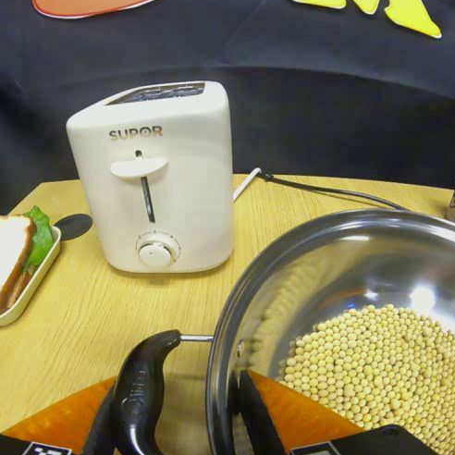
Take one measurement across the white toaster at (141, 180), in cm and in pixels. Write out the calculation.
Actual size ≈ 10.6 cm
Edge pixels: (82, 186), (233, 173)
Size in pixels = √((233 − 82)² + (186 − 173)²) = 152 px
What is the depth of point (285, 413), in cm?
9.7
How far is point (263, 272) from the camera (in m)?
0.156
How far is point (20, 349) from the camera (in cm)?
19.7
